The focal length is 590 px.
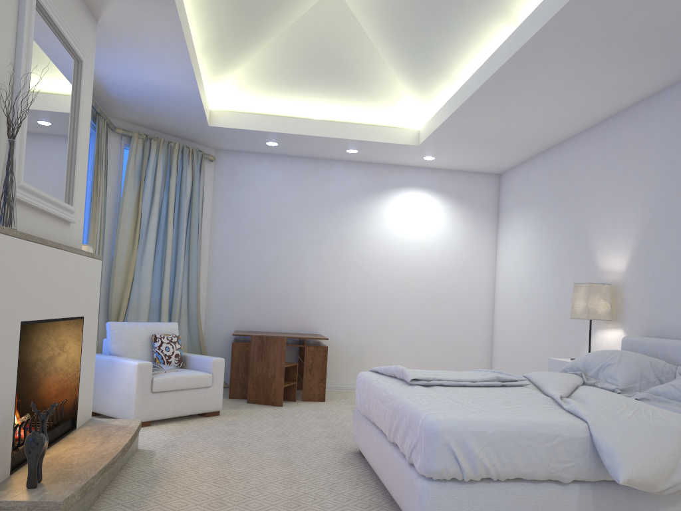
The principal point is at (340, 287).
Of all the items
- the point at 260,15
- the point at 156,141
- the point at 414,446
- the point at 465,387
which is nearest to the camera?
the point at 414,446

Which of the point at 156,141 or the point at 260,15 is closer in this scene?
the point at 260,15

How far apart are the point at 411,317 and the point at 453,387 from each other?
11.4ft

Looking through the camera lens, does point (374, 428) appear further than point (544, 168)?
No

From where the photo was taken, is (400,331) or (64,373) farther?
(400,331)

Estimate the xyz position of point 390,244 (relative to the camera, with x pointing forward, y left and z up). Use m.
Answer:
(6.48, -0.55, 0.47)

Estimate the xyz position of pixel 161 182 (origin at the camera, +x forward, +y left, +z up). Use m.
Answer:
(5.59, 1.70, 0.99)

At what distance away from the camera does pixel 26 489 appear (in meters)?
2.18

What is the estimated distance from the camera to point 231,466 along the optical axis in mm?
3231

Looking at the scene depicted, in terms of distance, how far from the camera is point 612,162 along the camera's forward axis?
14.9 ft

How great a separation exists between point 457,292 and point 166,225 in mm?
3187

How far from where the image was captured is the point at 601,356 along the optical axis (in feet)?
12.3

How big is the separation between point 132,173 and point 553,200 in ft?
12.7

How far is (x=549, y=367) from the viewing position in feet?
14.7

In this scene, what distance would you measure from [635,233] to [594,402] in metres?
2.15

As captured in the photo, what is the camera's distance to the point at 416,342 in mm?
6495

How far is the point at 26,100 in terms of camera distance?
8.00ft

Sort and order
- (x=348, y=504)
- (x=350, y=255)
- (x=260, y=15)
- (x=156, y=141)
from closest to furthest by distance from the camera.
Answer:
(x=348, y=504)
(x=260, y=15)
(x=156, y=141)
(x=350, y=255)

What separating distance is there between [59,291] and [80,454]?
760mm

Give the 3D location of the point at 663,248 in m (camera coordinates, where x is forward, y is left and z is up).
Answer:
(3.91, -2.14, 0.26)

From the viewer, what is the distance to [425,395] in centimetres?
273

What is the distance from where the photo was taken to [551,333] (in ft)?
17.4

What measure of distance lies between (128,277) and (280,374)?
5.44 feet
